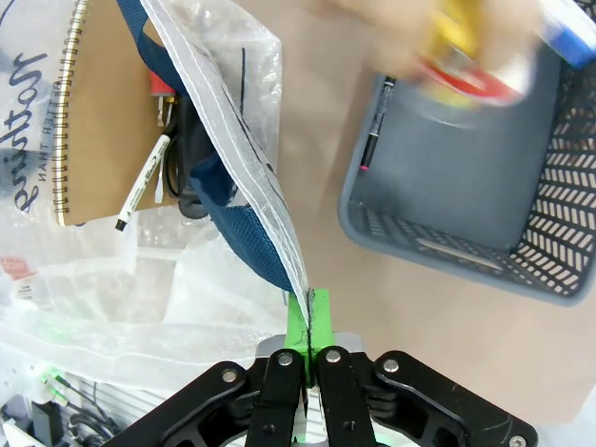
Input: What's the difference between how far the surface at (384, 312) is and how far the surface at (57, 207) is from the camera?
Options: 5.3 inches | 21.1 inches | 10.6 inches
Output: 5.3 inches
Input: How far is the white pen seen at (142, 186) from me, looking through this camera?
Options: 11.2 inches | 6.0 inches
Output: 11.2 inches
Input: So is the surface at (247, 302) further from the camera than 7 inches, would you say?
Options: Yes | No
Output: Yes
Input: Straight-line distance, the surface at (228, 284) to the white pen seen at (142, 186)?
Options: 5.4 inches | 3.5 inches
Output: 5.4 inches
